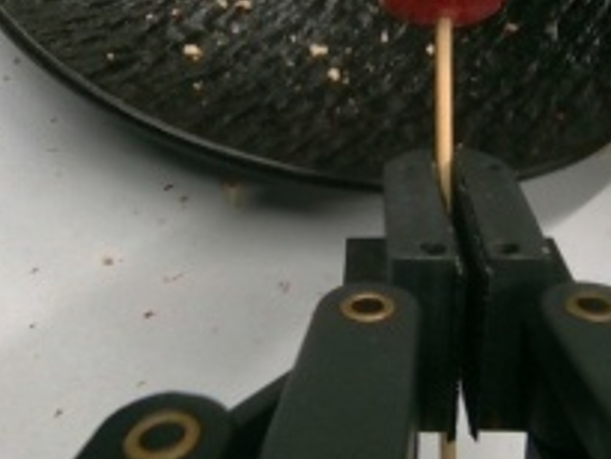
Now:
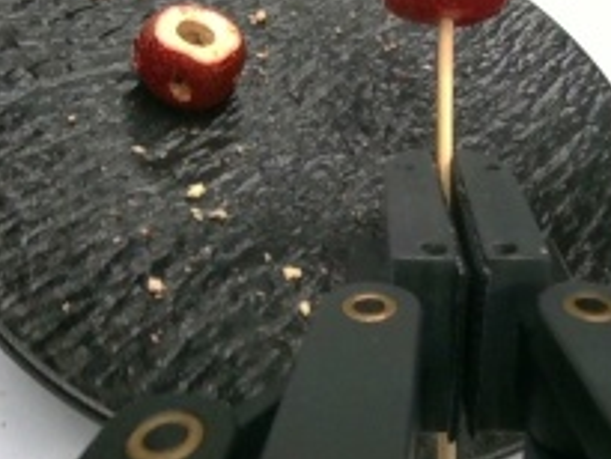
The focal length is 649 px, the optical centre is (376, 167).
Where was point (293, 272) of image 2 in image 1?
[319, 50]
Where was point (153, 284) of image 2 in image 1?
[189, 49]
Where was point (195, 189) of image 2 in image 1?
out of view
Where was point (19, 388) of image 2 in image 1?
[68, 146]
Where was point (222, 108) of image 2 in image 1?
out of view
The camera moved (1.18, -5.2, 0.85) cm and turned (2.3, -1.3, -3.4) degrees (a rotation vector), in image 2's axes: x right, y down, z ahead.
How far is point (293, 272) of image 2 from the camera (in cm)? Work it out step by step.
Match in image 1: (319, 50)
Lens distortion: small
Corrected for the turn = (319, 50) rotated by (-2.3, 1.3, 3.4) degrees = (340, 74)
Parallax in y = 74 − 272 = -198 px
Pixels from centre = 74 − 167 = -93 px
Depth = (focal length × move down − pixels from centre × move ahead) ÷ parallax = (649 × (-5.2) − (-93) × 0.85) ÷ (-198) = (-3374.8 − (-79.05)) ÷ (-198) = -3295.75 ÷ (-198) = 16.6 cm
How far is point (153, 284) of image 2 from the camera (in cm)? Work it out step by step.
Match in image 1: (189, 49)
Lens distortion: small
Corrected for the turn = (189, 49) rotated by (-2.3, 1.3, 3.4) degrees = (212, 66)
Parallax in y = 66 − 284 = -218 px
Pixels from centre = 66 − 167 = -101 px
Depth = (focal length × move down − pixels from centre × move ahead) ÷ parallax = (649 × (-5.2) − (-101) × 0.85) ÷ (-218) = (-3374.8 − (-85.85)) ÷ (-218) = -3288.95 ÷ (-218) = 15.1 cm
